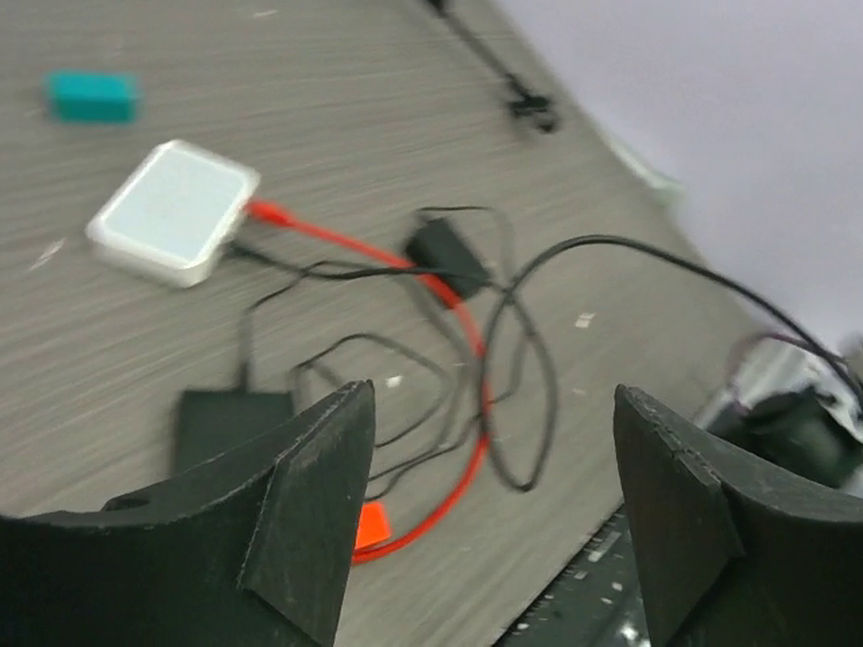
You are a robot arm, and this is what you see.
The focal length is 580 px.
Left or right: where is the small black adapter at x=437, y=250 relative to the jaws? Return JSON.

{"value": "left"}

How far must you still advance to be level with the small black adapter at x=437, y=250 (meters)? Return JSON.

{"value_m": 0.29}

